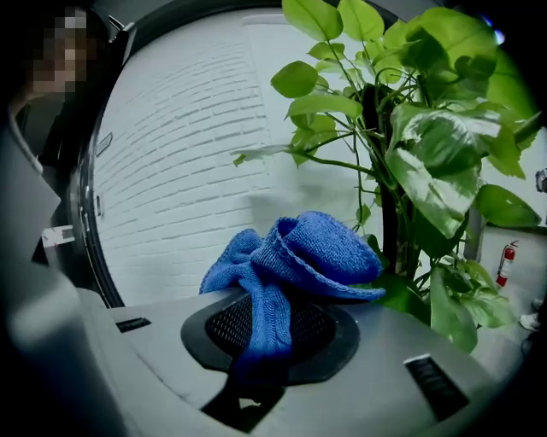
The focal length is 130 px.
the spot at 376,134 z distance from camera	19 cm
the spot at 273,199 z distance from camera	55 cm
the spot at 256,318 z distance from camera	8 cm
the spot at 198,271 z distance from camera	57 cm
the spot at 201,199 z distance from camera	54 cm
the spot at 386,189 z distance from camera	22 cm
